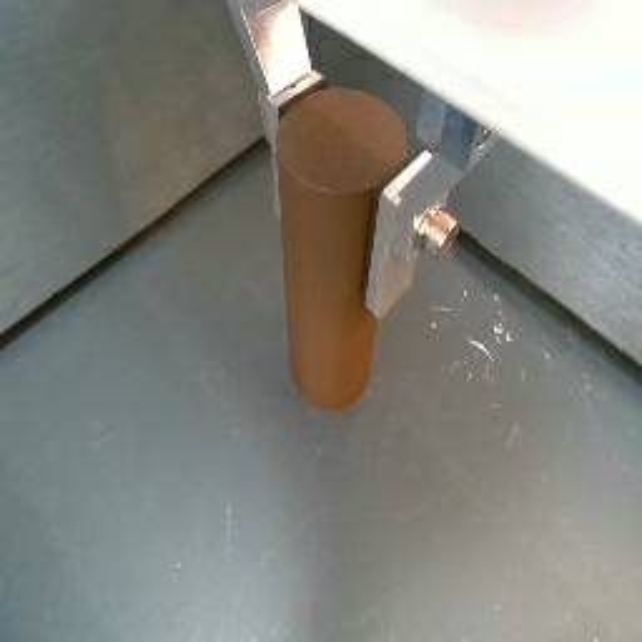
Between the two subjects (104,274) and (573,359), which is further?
(104,274)

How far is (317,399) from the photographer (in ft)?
0.616

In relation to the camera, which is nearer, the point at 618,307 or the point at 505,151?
the point at 618,307

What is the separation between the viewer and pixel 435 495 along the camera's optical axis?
0.566ft

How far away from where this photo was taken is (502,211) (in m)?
0.221

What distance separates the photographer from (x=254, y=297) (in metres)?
0.221

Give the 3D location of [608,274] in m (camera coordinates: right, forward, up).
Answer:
(0.149, 0.197, 0.019)

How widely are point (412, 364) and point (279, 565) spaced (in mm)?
97

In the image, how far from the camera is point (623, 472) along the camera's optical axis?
178 mm

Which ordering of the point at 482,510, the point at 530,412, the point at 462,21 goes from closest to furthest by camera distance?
the point at 462,21 → the point at 482,510 → the point at 530,412

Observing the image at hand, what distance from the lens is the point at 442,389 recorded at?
0.642 feet

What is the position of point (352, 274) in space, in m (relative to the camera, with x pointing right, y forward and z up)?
(0.013, 0.136, 0.013)

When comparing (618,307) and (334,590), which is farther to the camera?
(618,307)

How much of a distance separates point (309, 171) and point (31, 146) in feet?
0.555

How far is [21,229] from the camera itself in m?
0.201

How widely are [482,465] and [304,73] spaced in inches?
5.76

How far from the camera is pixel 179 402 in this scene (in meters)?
0.191

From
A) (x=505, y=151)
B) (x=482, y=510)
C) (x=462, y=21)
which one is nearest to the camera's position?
(x=462, y=21)

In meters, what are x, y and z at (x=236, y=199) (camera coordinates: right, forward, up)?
(-0.050, 0.257, 0.061)

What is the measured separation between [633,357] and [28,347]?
30.8cm

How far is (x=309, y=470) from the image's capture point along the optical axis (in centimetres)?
17.7

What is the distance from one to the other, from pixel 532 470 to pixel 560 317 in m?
0.076
